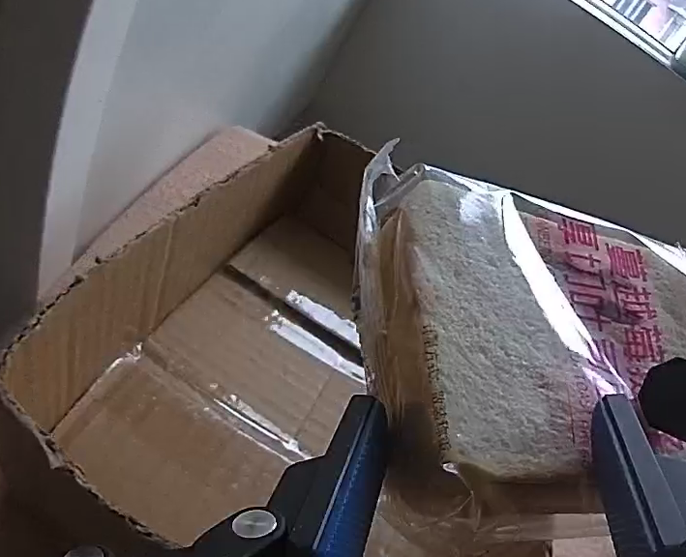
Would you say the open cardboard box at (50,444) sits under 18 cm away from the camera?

Yep.

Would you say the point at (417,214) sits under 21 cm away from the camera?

Yep.

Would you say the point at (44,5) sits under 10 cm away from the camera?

Nope.

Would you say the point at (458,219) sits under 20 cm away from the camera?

Yep.

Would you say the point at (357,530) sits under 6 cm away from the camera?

Nope.

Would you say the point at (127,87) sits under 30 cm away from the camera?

Yep.

